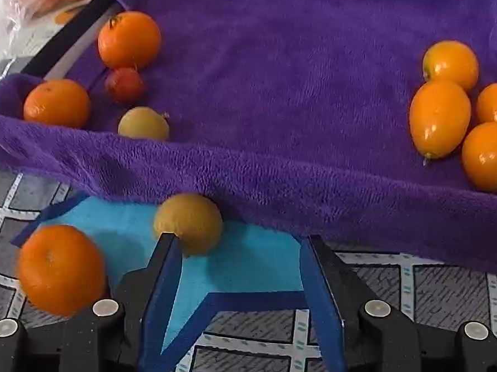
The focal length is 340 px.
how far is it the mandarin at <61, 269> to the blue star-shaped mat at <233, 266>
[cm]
Approximately 7.0cm.
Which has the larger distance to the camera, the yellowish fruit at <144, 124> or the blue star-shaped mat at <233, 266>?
The yellowish fruit.
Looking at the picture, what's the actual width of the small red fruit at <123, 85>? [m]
Approximately 0.021m.
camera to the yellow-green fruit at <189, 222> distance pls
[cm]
Approximately 12.7cm.
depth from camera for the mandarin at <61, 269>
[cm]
Approximately 11.6cm.
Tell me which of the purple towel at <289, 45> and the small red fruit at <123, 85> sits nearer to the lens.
The small red fruit.
